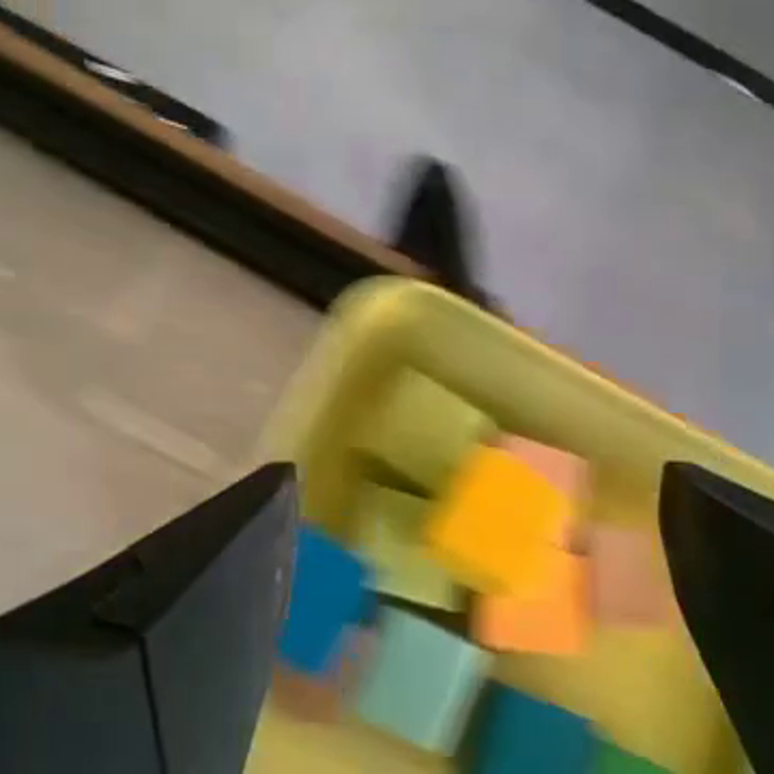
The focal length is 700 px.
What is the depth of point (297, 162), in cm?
120.6
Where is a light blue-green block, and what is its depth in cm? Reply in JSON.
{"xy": [422, 680], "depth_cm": 18.9}
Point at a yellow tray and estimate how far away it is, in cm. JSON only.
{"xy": [637, 686], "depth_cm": 22.8}
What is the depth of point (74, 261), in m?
0.239
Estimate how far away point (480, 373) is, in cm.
20.4
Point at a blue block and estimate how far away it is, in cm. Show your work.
Location: (332, 594)
Edge pixels: (315, 672), (337, 545)
Size in the image = √((337 - 315)² + (672 - 545)²) = 129 px
Actual size ≈ 3.0 cm
Distance = focal length × actual size / size in the image = 700 × 3.0 / 129 = 16.3 cm
